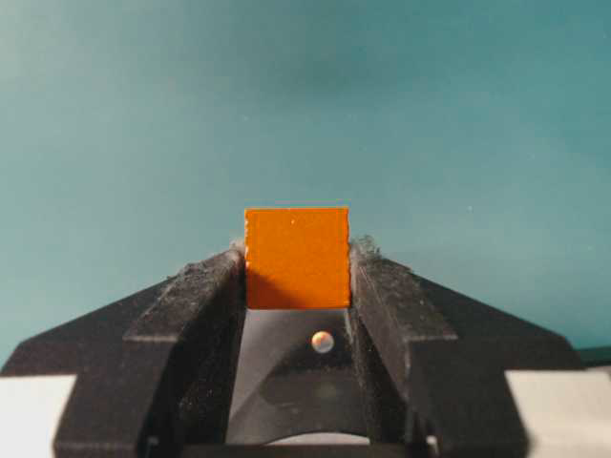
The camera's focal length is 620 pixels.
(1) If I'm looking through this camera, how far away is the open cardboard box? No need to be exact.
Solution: Not found
(2) Locate the block with one point.
Solution: (x=297, y=250)
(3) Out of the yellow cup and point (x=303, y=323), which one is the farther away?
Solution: Not in frame
